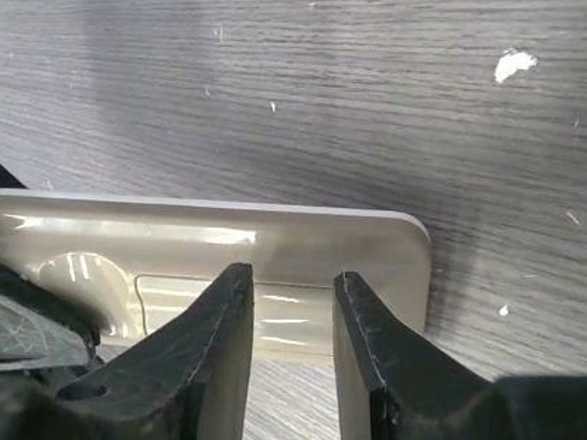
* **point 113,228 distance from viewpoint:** 6.4 in.
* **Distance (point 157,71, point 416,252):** 5.4 in.
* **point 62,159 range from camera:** 12.9 in.
